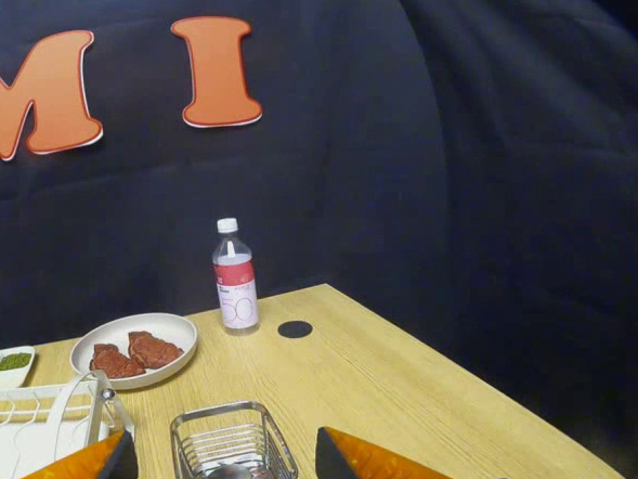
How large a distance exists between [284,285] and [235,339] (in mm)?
251

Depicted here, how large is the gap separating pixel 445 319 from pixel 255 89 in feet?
2.397

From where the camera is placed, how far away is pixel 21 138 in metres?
0.450

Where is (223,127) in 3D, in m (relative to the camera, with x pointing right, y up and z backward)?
(-0.165, 0.249, -0.628)

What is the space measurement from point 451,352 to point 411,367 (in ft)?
1.565

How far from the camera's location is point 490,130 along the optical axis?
0.647 metres

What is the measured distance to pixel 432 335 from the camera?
850 millimetres

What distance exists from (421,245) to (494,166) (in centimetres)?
27.1

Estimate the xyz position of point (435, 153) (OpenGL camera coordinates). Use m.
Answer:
(0.276, 0.228, -0.764)

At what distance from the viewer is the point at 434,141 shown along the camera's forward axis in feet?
2.486

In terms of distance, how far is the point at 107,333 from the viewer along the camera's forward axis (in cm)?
47.7

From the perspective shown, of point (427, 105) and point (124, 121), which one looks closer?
point (124, 121)

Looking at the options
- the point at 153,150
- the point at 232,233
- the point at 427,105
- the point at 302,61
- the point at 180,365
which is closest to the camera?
the point at 180,365

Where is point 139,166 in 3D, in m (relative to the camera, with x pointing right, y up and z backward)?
(-0.310, 0.162, -0.569)

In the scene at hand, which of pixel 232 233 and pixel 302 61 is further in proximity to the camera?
pixel 302 61

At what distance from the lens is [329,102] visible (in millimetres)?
714

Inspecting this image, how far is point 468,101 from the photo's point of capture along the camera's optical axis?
66.3cm

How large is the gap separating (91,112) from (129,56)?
147 mm

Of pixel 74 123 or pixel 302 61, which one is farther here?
pixel 302 61

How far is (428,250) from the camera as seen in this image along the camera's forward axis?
804 mm

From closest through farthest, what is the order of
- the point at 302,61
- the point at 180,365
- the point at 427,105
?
1. the point at 180,365
2. the point at 302,61
3. the point at 427,105

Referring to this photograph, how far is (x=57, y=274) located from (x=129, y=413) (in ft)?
1.260

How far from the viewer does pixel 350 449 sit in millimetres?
112
